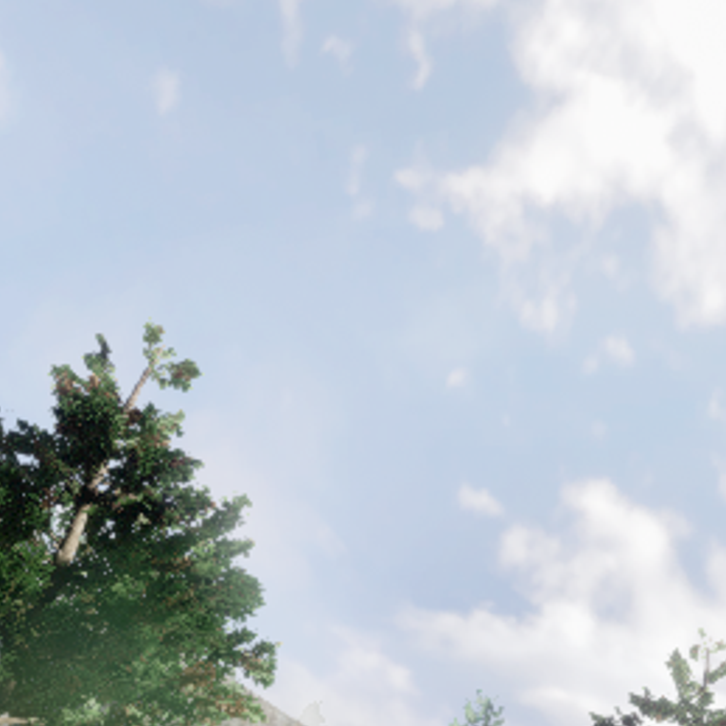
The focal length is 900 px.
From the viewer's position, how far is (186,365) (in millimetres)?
9374

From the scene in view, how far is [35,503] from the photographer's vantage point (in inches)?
307

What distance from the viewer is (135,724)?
6.41 m

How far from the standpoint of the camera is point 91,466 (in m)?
8.09

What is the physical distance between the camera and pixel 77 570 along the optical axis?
7.92m

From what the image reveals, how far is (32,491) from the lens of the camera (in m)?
7.79
